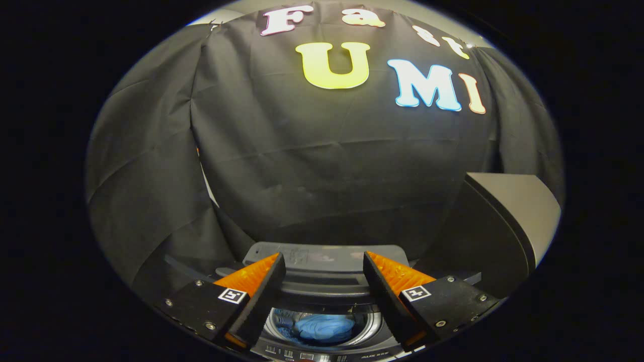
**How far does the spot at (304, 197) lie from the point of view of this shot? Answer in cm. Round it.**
Close to 75 cm.

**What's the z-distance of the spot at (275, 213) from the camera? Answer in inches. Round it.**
The depth is 29 in.

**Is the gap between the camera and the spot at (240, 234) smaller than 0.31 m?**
No

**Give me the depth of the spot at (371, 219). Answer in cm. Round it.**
Close to 82 cm.

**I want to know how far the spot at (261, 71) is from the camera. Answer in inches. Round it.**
Somewhere near 18 in.

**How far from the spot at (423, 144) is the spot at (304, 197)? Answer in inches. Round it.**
The distance is about 25 in.

